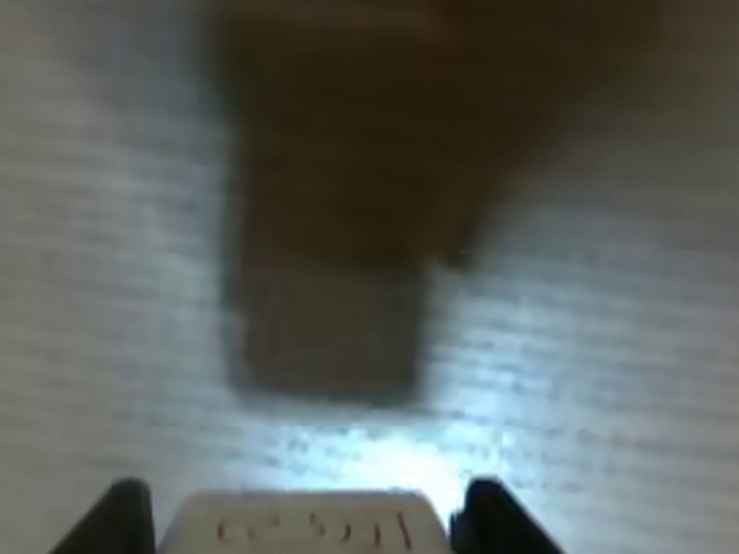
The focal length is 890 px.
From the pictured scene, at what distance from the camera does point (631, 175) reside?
10.8cm

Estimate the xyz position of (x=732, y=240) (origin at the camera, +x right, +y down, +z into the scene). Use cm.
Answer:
(4.4, -0.5, 11.1)

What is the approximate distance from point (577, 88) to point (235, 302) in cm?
5.1

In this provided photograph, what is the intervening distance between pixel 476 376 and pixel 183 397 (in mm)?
41

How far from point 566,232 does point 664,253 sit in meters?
0.012

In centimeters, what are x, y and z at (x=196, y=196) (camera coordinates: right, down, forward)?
(-2.2, -1.0, 11.1)

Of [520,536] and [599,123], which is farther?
[599,123]

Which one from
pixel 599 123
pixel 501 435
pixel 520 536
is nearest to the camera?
pixel 520 536

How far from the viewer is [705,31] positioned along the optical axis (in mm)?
100

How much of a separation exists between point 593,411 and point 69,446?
2.95 inches

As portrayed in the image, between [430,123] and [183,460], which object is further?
[183,460]

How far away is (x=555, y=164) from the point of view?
4.23 inches

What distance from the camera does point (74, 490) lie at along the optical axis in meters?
0.133

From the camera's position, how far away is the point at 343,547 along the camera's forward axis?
73mm

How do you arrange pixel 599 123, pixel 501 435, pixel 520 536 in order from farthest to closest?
pixel 501 435 → pixel 599 123 → pixel 520 536

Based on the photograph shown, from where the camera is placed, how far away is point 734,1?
0.099m

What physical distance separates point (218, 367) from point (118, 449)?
0.86 inches

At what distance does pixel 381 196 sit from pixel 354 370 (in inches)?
1.01

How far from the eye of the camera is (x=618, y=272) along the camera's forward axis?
0.373ft

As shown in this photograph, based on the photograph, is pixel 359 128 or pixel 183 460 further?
pixel 183 460

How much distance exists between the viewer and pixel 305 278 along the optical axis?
0.116 meters

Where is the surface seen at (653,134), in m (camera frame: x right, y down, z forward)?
(0.033, -0.017, 0.106)

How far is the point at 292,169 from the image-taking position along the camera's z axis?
10.9 centimetres
